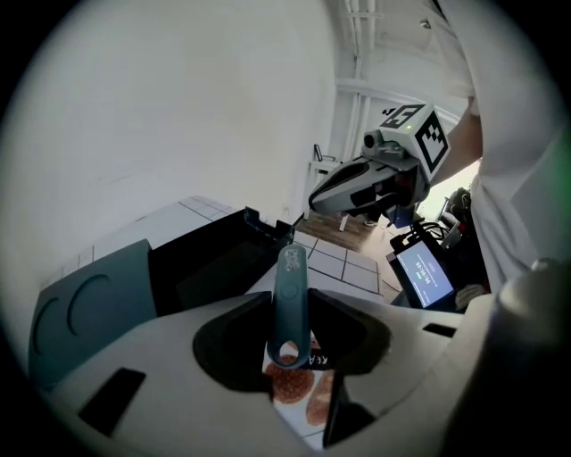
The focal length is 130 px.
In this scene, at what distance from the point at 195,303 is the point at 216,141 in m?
0.532

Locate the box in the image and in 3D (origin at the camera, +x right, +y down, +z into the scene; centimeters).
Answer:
[213, 259], at (-14.0, 6.3, 23.7)

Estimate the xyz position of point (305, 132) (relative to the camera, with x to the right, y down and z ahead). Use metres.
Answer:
(0.172, -0.863, 1.075)

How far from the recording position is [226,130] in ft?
1.456

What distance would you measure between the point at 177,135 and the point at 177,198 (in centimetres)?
20.5

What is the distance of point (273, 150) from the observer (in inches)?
30.25

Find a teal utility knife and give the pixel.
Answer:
(291,299)

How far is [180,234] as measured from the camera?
25.6 cm

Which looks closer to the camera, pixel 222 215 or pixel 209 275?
pixel 209 275

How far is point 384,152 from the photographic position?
12.8 cm

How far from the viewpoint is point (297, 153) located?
1079 millimetres

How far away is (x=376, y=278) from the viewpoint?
0.213 metres

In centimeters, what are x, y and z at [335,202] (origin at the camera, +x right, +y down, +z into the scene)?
(5.6, -2.8, 14.8)

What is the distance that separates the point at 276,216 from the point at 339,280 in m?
0.921

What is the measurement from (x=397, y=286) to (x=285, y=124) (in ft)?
5.578

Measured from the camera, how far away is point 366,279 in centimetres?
21.0

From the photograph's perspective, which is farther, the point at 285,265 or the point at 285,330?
the point at 285,265

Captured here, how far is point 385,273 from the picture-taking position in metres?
1.159

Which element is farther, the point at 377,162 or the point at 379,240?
the point at 379,240
